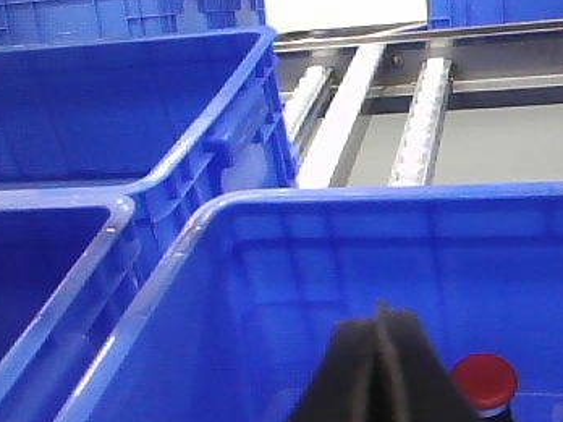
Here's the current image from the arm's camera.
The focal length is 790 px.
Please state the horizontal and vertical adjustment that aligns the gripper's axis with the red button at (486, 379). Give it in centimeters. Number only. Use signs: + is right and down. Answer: 6.6, 20.6
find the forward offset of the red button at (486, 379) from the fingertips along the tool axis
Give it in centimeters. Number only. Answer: 28.4
